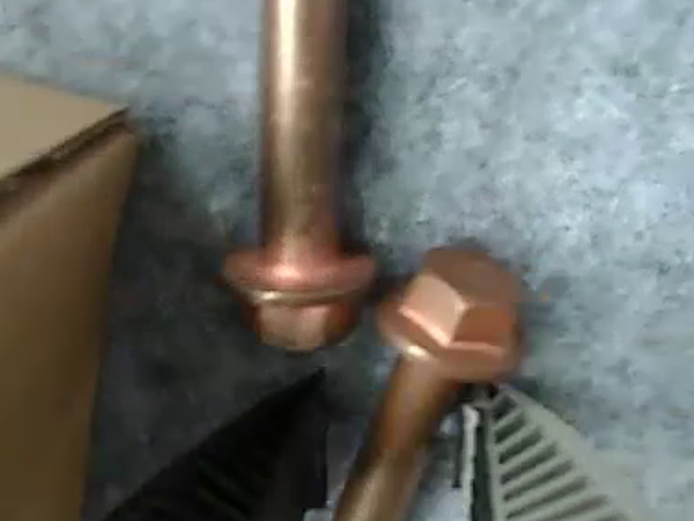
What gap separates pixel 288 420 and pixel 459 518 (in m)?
0.035

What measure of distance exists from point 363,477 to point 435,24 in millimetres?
62

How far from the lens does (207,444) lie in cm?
10.8

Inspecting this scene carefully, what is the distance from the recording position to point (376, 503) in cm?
11.8

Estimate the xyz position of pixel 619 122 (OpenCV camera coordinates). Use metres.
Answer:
(0.034, -0.017, 0.102)

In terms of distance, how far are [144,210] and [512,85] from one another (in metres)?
0.050

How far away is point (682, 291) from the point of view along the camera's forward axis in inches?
4.35

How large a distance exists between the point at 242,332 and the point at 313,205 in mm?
28

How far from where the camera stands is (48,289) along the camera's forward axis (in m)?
0.088

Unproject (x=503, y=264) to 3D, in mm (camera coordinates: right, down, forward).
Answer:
(21, 0, 111)

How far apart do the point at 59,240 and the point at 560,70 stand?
2.39 inches

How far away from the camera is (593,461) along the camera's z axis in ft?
0.355

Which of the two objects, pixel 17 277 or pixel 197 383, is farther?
pixel 197 383

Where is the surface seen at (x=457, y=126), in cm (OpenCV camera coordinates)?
(1.4, -1.7, 10.4)

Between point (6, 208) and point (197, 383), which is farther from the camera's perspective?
point (197, 383)

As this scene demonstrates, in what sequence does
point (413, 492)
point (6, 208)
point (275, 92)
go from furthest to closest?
point (413, 492) > point (275, 92) > point (6, 208)

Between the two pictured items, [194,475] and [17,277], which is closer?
[17,277]

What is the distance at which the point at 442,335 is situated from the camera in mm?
104

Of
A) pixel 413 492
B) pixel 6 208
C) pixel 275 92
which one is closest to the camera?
pixel 6 208

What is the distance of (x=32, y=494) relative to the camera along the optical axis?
0.100m

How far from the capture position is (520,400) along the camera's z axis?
113mm

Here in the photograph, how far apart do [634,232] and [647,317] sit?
0.042 ft

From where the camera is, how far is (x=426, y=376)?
0.357ft
